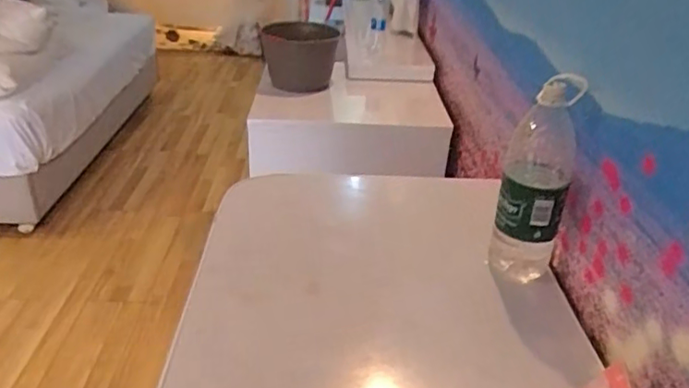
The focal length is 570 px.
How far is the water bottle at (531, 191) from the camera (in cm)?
80.5
